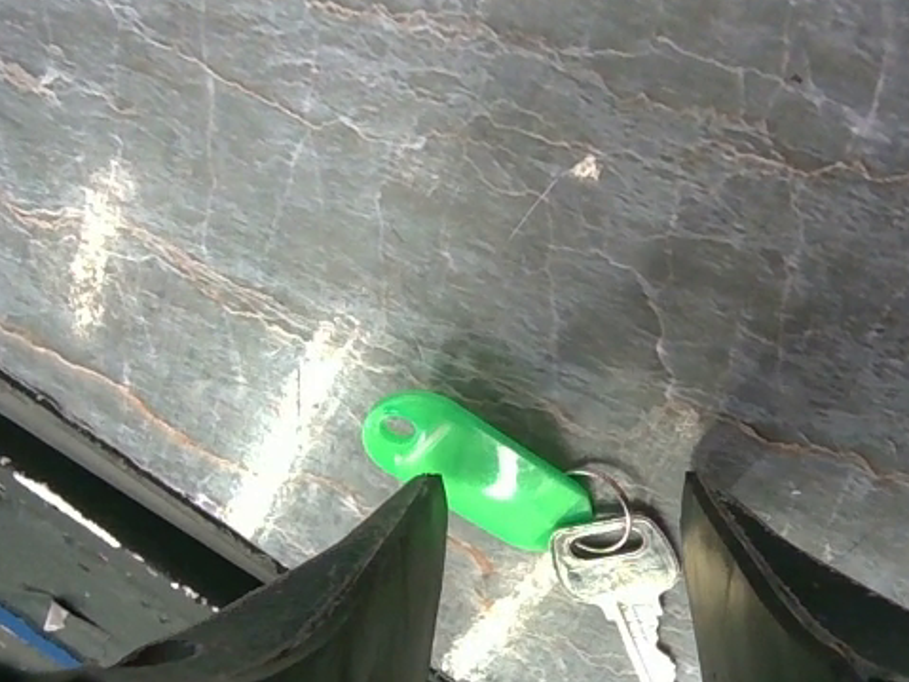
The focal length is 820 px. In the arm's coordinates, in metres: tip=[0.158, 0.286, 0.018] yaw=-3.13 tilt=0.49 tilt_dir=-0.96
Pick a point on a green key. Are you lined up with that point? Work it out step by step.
Green key: pixel (427, 435)
Where the gripper would land: (571, 479)
Gap right in the image ~ -0.026 m
Gap up in the image ~ 0.008 m
Image right, in the arm's axes = (cos(yaw), sin(yaw)) = (cos(-3.13), sin(-3.13)) = (-1.000, -0.012)
Image up, in the arm's axes = (-sin(yaw), cos(yaw)) = (0.012, -1.000)
Move = gap right * image right + gap up * image up = -0.026 * (-1.000, -0.012) + 0.008 * (0.012, -1.000) = (0.026, -0.008) m
Target = tip + move = (0.158, 0.286) + (0.026, -0.008) = (0.184, 0.278) m
Distance to move = sqrt(0.026**2 + (-0.008)**2) = 0.027 m
Lined up (within 0.02 m)? 0.027 >= 0.02, so no
